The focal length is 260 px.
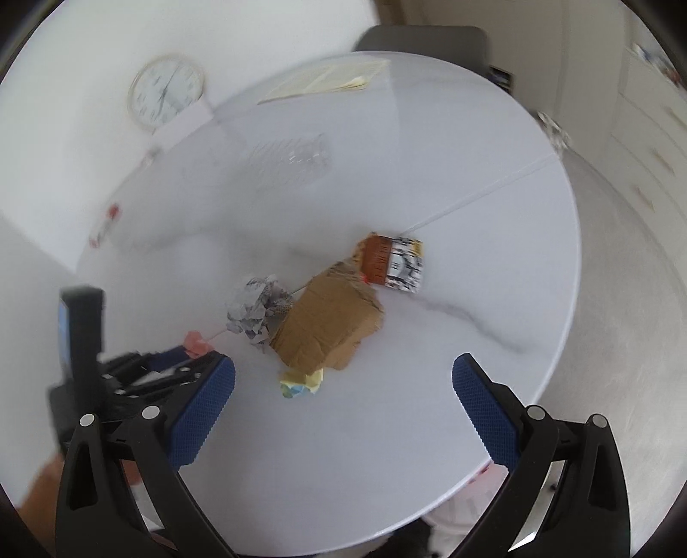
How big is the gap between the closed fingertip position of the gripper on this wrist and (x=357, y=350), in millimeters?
87

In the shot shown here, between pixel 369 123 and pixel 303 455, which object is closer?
pixel 303 455

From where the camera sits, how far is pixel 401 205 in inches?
10.59

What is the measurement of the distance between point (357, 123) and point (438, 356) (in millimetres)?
362

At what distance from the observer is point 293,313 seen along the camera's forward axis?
0.629 ft

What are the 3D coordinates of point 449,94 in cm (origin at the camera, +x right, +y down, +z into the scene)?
(19.4, -34.1, 36.1)

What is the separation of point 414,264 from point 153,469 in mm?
222

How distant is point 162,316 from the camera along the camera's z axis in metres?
0.291

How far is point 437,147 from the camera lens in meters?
0.299

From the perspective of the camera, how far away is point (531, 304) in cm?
18.8

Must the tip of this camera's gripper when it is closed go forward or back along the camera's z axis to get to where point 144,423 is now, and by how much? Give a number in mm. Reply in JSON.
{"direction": "back", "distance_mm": 76}

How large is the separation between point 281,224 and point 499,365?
0.878ft

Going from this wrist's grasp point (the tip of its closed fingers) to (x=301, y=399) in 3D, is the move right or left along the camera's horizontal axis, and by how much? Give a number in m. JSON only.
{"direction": "left", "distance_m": 0.036}

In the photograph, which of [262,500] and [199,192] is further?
[199,192]

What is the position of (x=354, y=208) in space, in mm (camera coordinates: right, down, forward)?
(13, -81, 282)

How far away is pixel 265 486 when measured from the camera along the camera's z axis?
0.571 ft

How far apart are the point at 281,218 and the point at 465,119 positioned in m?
0.315

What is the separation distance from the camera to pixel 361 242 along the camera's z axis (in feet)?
0.787

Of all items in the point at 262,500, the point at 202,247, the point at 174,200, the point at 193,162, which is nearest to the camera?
the point at 262,500

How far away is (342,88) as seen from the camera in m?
0.454

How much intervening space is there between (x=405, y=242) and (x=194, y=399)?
0.667 feet

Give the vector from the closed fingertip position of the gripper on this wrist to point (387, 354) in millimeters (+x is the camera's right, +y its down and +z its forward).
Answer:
(35, 22, 77)

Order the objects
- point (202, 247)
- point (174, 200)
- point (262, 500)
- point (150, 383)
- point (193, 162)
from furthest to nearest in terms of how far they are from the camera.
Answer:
point (193, 162) → point (174, 200) → point (202, 247) → point (262, 500) → point (150, 383)

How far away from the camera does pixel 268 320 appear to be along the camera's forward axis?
0.213 m

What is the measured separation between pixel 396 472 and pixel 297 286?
19.0cm

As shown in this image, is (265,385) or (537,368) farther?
(265,385)

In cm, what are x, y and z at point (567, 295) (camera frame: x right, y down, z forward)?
(20.9, 1.2, 18.0)
